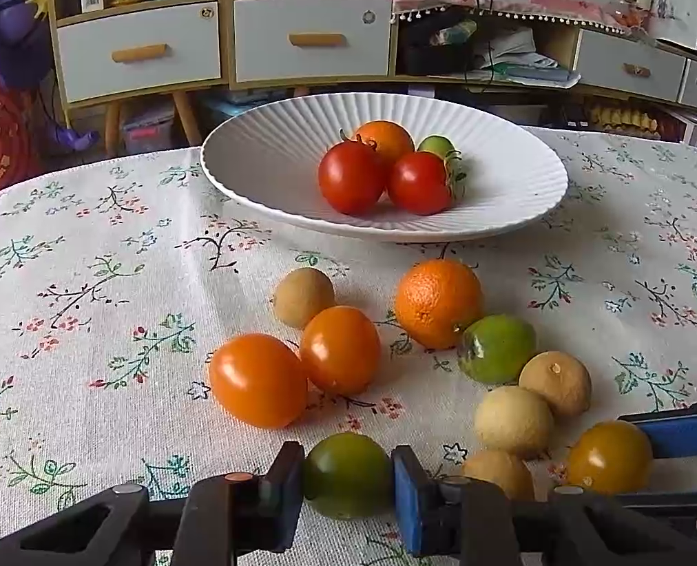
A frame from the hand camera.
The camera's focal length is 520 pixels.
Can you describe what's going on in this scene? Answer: A gripper is holding a round green fruit over a table covered with a floral cloth. Orange, green and tan round fruits are scattered nearby, and a white ribbed dish behind them holds a few more, including red tomatoes. Furniture with white drawers stands in the background.
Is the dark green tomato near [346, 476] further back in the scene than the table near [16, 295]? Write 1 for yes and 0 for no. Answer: 0
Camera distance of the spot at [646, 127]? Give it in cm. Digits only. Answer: 142.1
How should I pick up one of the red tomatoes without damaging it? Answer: Grip it gently around its sides with light, even pressure so the skin doesn't bruise or split.
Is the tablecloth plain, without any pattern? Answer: No, it has a floral pattern.
